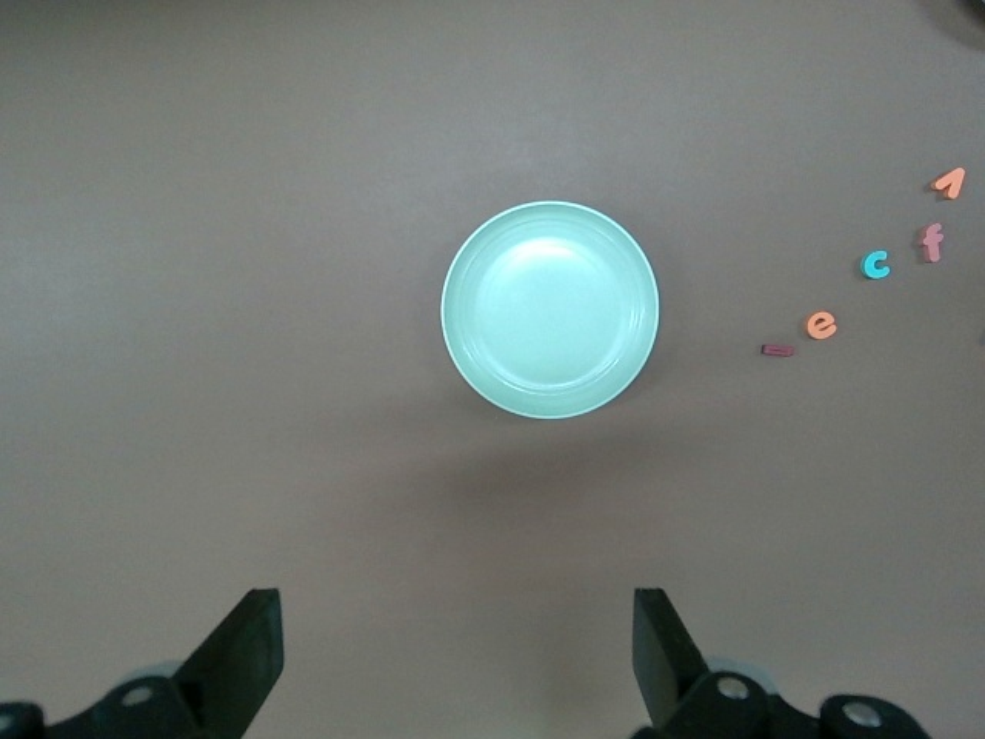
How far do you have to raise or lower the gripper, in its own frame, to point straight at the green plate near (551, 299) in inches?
up 3.9 inches

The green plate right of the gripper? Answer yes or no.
yes

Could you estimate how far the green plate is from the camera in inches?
21.9 inches

